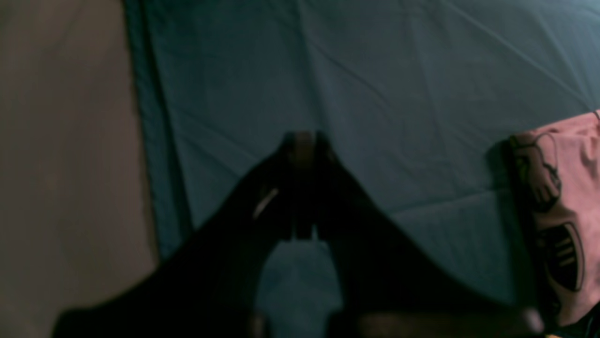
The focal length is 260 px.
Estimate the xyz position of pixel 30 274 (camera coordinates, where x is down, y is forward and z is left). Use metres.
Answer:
(0.081, 0.195, 0.215)

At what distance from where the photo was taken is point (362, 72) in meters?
0.281

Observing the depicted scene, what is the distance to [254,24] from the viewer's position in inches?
10.45

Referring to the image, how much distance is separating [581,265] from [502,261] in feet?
0.239

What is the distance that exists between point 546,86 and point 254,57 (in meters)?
0.375

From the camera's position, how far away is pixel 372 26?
292 mm

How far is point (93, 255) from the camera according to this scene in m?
0.205

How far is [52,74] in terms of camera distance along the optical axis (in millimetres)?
221

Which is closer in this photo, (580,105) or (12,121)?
(12,121)

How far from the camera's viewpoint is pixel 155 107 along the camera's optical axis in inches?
9.18

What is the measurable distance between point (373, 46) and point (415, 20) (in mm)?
71

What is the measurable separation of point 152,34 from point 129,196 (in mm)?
155

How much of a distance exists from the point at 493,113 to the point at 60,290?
0.465 metres

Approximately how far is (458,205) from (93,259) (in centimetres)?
34.9

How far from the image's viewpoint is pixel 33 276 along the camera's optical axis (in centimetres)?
19.5

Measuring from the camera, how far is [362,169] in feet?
0.863

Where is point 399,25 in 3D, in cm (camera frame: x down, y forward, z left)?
(-17.3, 30.0, -11.1)

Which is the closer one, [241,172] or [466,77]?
[241,172]

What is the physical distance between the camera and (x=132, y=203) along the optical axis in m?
0.217

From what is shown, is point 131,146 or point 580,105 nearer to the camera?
point 131,146

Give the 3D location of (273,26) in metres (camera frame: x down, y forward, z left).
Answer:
(-0.154, 0.269, 0.034)
